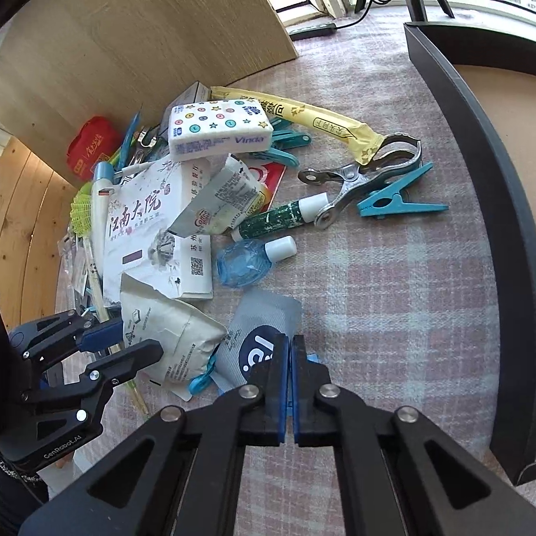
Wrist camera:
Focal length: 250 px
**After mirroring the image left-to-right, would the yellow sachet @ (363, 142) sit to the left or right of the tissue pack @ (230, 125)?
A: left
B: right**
A

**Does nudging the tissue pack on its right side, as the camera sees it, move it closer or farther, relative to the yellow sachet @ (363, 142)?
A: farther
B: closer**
A

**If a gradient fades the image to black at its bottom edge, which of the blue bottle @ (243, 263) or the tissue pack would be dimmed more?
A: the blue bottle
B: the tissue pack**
A

